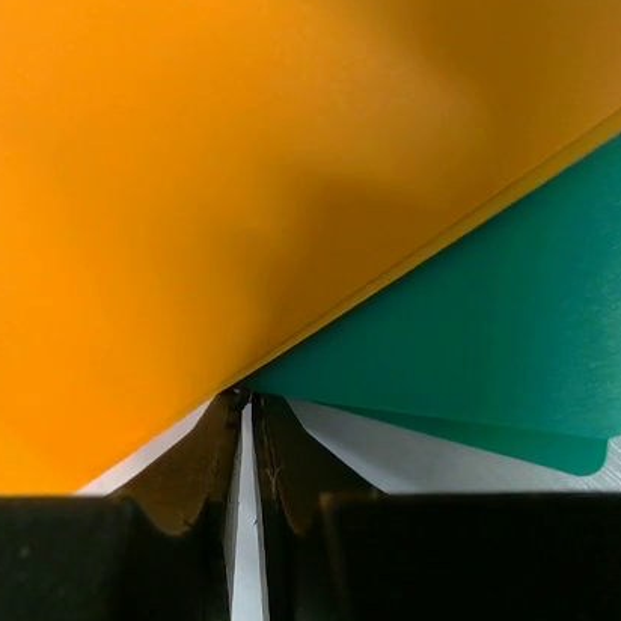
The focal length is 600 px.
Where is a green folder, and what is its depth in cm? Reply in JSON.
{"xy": [511, 330], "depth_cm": 10.2}
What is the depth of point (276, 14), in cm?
9.9
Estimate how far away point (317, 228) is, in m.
0.108
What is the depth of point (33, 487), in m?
0.164
